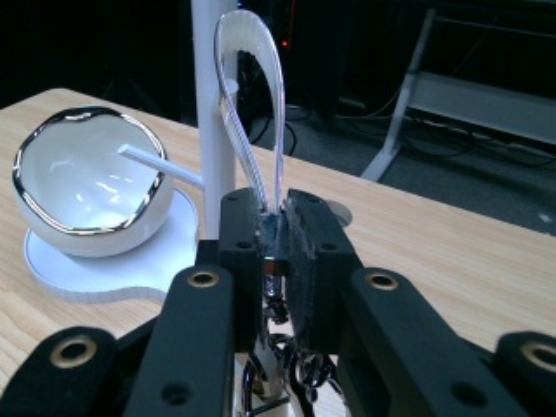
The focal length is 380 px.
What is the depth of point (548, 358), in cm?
5.8
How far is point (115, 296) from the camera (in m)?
0.322
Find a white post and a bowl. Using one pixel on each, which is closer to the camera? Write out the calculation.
White post: pixel (212, 132), depth: about 19.2 cm
Bowl: pixel (92, 197), depth: about 37.4 cm
Depths: 19.2 < 37.4
Closer to the camera: white post
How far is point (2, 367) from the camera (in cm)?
27.9
